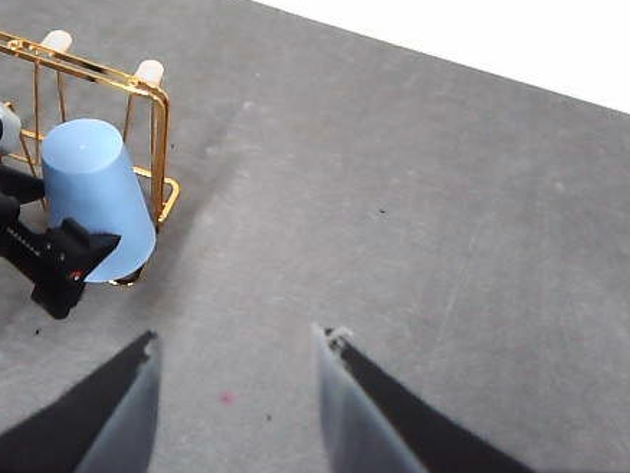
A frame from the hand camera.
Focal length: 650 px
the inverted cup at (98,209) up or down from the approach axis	down
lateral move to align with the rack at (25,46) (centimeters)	left by 15.8
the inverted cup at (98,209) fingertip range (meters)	0.337
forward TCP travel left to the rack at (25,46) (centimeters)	36.0
